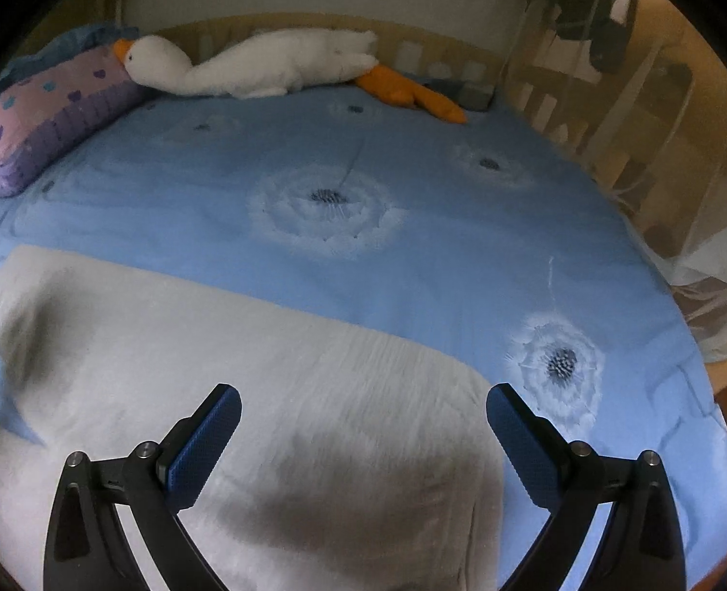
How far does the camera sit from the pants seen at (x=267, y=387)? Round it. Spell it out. Nineteen centimetres.
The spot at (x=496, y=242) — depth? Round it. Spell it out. Thirty-four centimetres.
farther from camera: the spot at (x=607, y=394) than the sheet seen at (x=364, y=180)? No.
